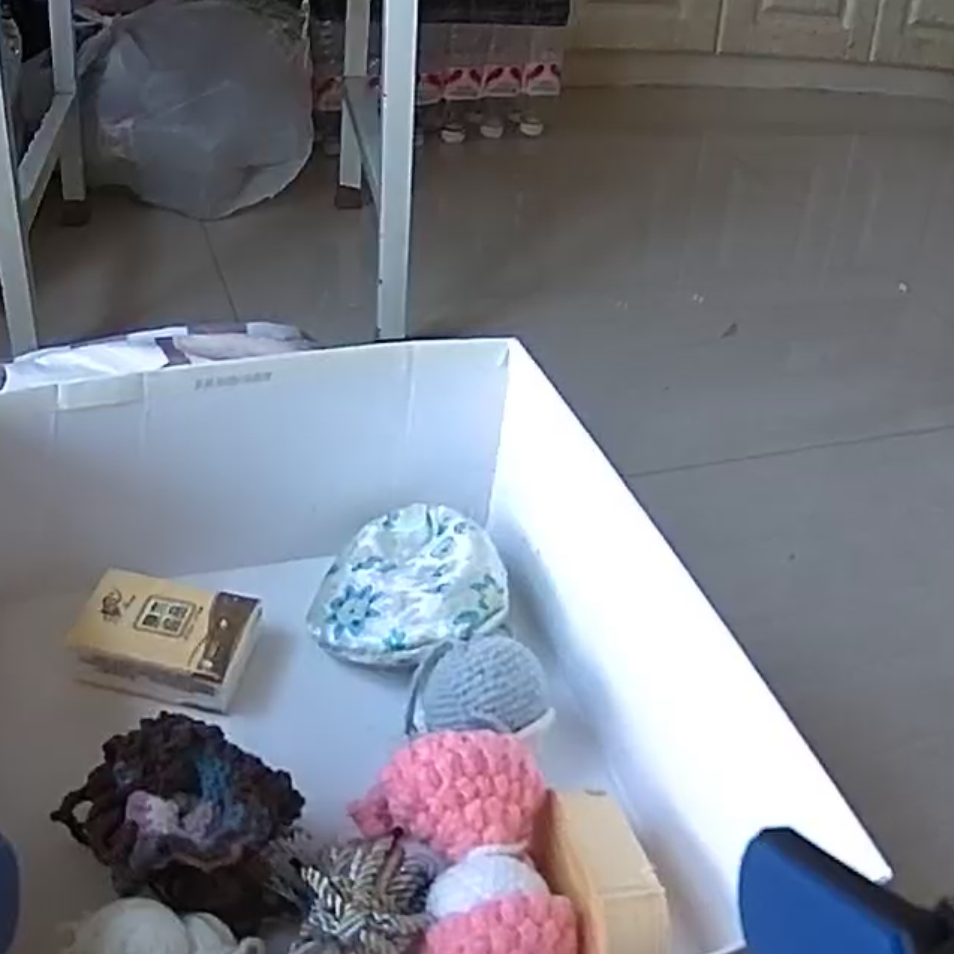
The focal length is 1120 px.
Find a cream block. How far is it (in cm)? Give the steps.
Position in the image: (611, 878)
Edge pixels: (561, 893), (654, 870)
Size in pixels = sqrt((654 - 561)**2 + (893 - 870)**2) = 96 px
True size ~ 3.4 cm
Depth = focal length * true size / size in pixels = 1120 * 3.4 / 96 = 39.7 cm
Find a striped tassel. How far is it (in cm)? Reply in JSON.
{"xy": [342, 941], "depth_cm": 35.3}
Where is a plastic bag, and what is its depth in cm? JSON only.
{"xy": [199, 108], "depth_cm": 119.3}
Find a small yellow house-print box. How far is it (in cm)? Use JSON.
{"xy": [163, 640], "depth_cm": 47.3}
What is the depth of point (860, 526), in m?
0.863
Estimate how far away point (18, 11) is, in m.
1.218
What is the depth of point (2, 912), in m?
0.113
